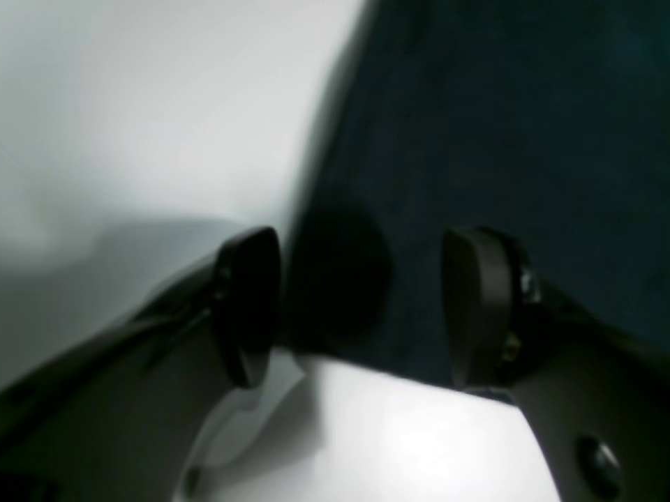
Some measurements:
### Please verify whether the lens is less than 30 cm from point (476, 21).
yes

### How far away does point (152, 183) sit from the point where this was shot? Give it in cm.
~12.2 cm

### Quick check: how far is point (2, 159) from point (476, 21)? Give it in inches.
~7.4 in

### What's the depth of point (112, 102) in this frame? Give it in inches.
~4.9 in

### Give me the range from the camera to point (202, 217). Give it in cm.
~12.3 cm

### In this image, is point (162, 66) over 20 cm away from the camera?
no

